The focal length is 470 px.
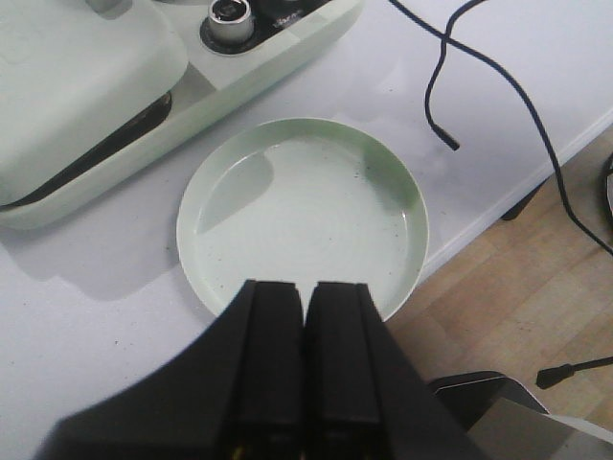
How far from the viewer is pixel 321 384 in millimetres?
77

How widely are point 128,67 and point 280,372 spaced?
0.26 metres

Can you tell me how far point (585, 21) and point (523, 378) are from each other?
847mm

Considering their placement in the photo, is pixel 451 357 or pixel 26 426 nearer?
pixel 26 426

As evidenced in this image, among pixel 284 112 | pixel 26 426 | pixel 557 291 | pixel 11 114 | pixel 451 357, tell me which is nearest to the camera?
pixel 11 114

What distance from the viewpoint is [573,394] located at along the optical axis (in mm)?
1050

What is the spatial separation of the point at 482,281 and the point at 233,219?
955 mm

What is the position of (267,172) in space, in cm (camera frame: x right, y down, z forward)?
(-3.2, -3.0, 38.2)

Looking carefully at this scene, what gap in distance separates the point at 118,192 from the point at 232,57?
0.14 metres

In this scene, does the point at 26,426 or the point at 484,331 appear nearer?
the point at 26,426

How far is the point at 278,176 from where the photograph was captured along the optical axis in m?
0.38

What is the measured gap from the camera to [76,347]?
326 millimetres

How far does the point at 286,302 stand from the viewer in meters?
0.10

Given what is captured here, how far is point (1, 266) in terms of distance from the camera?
0.35m

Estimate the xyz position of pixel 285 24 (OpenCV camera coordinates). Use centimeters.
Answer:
(-1.7, -14.8, 37.9)

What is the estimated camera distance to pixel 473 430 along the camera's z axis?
80.8 cm

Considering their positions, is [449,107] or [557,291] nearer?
[449,107]

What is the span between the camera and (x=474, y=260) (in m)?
1.19

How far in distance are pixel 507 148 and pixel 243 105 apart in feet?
0.76

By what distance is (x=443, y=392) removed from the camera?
38.09 inches

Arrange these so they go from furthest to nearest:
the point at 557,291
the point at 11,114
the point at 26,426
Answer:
1. the point at 557,291
2. the point at 26,426
3. the point at 11,114

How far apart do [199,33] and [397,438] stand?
365 mm

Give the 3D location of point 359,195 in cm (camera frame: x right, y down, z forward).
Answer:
(4.2, -1.1, 37.4)
